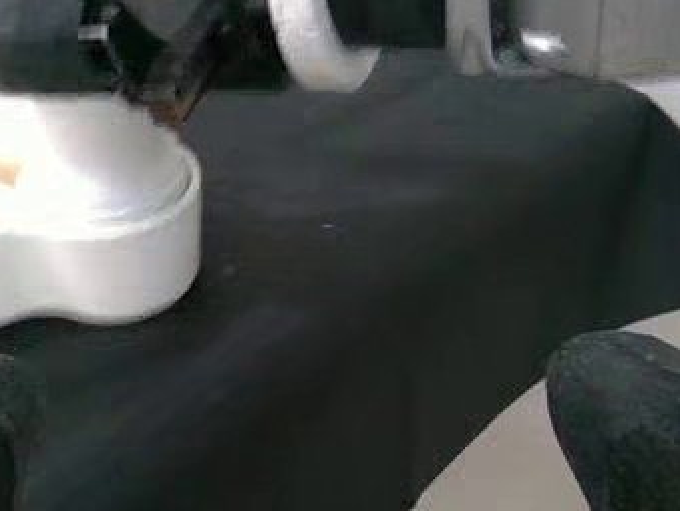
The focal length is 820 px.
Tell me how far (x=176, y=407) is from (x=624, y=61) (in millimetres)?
139

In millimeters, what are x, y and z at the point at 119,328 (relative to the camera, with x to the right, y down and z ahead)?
(-67, 23, 244)

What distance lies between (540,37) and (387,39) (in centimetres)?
3.0

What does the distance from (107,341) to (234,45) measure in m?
0.10

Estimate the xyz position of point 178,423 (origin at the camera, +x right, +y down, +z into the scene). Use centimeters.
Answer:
(-4.5, 4.6, 22.1)

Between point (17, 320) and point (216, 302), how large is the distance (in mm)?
63

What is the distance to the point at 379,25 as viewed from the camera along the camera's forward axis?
0.555ft

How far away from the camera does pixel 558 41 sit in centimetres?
17.0

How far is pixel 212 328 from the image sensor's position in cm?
24.9

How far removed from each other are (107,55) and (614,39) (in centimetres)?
9.9

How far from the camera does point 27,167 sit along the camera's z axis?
0.23 m

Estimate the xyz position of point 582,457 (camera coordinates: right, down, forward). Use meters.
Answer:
(0.027, 0.023, 0.095)

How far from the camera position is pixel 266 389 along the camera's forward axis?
241 mm

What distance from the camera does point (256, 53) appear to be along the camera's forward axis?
0.18 m

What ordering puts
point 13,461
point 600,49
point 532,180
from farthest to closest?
point 532,180
point 600,49
point 13,461

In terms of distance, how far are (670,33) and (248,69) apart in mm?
85

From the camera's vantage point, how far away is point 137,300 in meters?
0.25

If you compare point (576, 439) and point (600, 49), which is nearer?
point (576, 439)

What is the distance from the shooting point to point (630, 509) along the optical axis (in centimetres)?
8.5

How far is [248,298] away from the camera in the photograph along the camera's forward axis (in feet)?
0.86

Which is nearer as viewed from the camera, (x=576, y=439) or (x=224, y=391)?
(x=576, y=439)

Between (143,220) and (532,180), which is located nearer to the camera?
(143,220)

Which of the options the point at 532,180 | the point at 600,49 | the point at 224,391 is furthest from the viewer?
the point at 532,180
